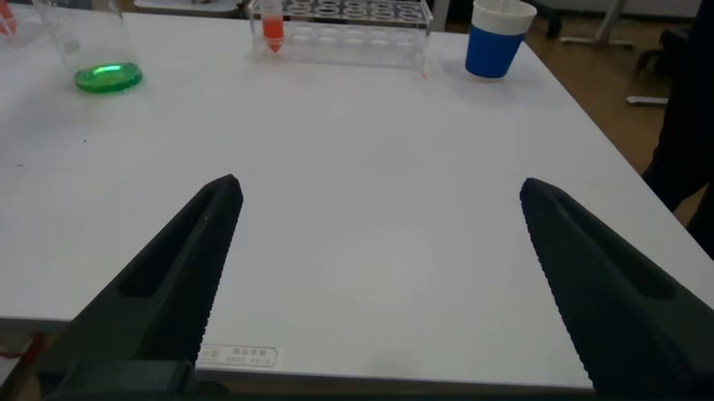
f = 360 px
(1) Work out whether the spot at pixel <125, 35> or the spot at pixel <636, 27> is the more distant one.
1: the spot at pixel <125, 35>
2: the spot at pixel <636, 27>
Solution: 2
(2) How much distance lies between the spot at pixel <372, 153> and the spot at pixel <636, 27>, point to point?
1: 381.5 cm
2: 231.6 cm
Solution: 1
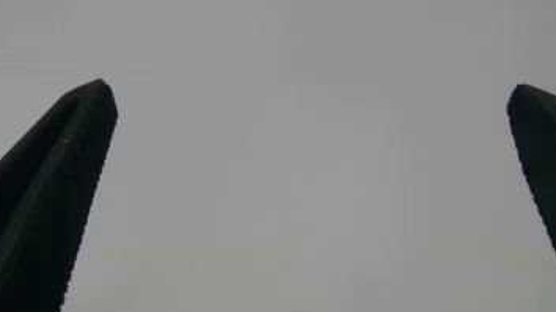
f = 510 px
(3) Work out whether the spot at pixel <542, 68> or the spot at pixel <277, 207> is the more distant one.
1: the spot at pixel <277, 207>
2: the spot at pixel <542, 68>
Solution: 2
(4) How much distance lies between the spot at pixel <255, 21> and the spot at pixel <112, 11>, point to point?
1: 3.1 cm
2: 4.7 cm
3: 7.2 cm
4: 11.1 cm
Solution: 4
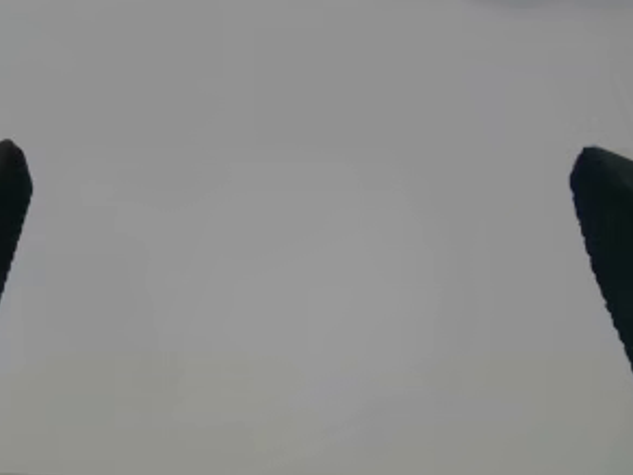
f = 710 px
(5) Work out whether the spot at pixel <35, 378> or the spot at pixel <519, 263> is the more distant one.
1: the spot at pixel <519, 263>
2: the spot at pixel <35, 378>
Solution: 1
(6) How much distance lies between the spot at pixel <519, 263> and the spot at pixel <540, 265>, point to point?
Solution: 1.0 cm.
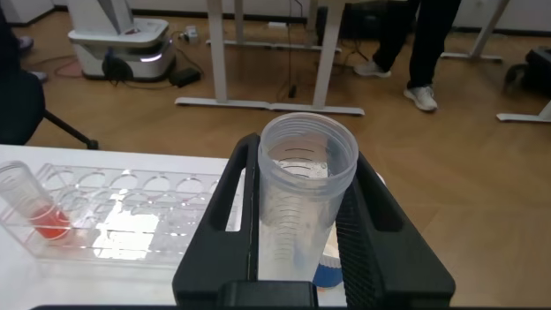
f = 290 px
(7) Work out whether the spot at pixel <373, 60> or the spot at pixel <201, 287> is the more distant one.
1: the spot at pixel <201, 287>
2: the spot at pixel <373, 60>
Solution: 2
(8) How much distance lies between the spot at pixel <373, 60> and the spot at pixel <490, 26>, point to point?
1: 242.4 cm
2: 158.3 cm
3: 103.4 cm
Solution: 3
